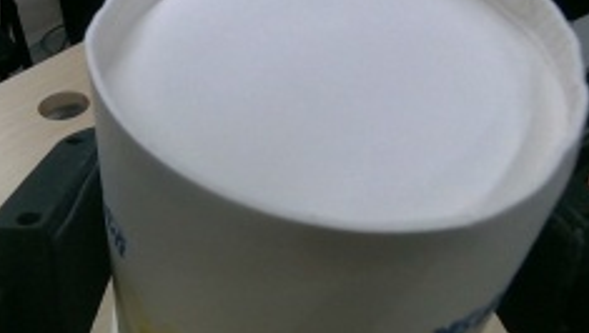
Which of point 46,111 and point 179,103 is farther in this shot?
point 46,111

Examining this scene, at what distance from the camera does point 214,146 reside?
0.060 meters

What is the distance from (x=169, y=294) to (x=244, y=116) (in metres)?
0.023

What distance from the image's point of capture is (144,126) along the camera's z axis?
0.060m

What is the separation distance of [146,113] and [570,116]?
0.049 metres

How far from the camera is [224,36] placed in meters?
0.070

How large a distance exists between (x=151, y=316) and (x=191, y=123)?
2.6cm

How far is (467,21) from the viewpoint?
0.079 meters

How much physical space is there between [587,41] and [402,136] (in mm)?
339

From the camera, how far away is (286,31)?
7.2cm

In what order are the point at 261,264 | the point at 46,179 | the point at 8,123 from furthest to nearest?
the point at 8,123
the point at 46,179
the point at 261,264

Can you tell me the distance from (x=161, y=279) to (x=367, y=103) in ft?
0.105

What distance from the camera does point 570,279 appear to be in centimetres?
7.5

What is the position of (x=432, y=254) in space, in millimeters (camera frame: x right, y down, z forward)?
(13, 8, 55)

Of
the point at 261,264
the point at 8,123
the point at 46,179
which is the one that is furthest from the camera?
the point at 8,123

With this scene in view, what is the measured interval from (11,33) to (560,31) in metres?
1.242

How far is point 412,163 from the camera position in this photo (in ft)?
0.201

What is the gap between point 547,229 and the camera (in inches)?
3.15

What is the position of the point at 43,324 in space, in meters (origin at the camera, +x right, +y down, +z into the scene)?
(-0.033, 0.021, 0.070)

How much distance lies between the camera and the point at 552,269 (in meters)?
0.078

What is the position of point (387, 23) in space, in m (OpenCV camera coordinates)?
(0.013, -0.020, 0.076)

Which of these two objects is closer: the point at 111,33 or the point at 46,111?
the point at 111,33
